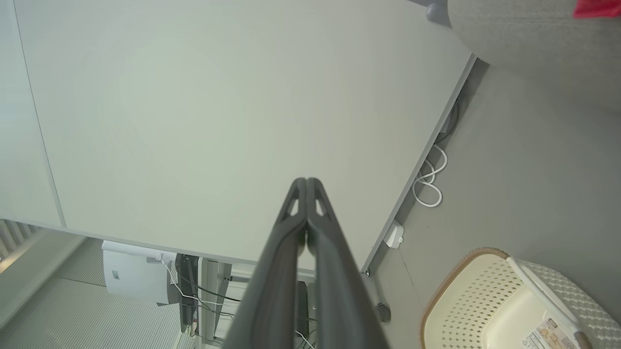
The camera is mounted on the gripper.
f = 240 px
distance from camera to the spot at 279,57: 23.5 inches
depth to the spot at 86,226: 32.8 inches
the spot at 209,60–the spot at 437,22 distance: 22.6 inches
